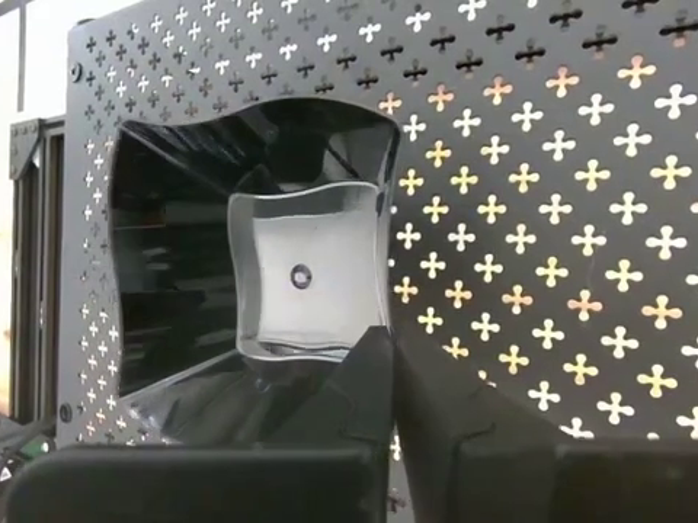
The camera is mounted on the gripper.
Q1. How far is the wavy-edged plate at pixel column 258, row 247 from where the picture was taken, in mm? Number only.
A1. 171

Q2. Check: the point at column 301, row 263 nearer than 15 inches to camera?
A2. Yes

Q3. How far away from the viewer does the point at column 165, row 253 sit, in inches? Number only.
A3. 6.6

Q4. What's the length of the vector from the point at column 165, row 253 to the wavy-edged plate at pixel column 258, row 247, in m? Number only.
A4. 0.033

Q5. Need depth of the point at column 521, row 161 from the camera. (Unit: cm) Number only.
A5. 12.3

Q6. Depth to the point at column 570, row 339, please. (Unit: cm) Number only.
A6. 11.7

